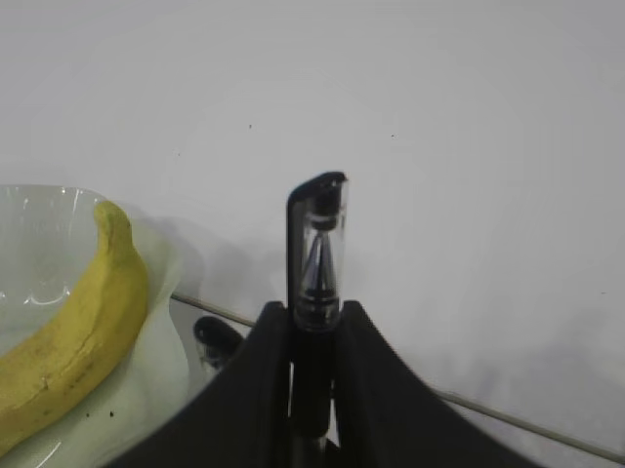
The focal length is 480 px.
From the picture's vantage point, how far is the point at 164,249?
258 millimetres

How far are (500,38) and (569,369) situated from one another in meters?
0.350

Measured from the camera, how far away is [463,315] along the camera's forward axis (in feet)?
0.923

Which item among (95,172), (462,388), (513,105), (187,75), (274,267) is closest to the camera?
(462,388)

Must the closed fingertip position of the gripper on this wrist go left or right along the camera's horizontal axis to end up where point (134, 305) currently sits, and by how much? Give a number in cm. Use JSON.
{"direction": "left", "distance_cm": 8.9}

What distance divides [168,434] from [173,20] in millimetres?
546

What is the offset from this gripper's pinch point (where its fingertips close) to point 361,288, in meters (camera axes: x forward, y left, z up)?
(0.175, -0.030, -0.020)

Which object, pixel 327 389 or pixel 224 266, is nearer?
pixel 327 389

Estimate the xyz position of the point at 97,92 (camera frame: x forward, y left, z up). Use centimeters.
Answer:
(44.6, 20.1, 11.4)

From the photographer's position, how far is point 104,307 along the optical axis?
23.1cm

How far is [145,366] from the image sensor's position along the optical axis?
0.240 meters

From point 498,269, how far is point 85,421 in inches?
9.78

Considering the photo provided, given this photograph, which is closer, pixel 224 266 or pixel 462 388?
pixel 462 388

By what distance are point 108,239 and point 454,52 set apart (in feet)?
1.252

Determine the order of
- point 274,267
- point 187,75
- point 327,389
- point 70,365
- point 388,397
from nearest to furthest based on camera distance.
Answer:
point 388,397, point 327,389, point 70,365, point 274,267, point 187,75

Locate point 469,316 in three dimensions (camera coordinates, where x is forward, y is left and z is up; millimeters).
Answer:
(281, -90, -59)

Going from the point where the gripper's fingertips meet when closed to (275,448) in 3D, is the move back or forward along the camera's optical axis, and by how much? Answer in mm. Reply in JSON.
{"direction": "back", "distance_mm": 44}

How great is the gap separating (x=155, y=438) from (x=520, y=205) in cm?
32.0

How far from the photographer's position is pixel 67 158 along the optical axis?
1.265 ft

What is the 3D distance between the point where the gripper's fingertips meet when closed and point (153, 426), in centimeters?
15.7

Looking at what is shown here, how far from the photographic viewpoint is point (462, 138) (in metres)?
0.386

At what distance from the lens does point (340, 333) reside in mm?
100

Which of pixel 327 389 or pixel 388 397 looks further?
pixel 327 389

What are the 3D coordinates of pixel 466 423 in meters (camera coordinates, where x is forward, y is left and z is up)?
(0.069, -0.022, -0.030)

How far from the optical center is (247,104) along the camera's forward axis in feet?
1.400

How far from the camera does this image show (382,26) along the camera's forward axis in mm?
511

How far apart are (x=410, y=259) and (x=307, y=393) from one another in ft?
0.663
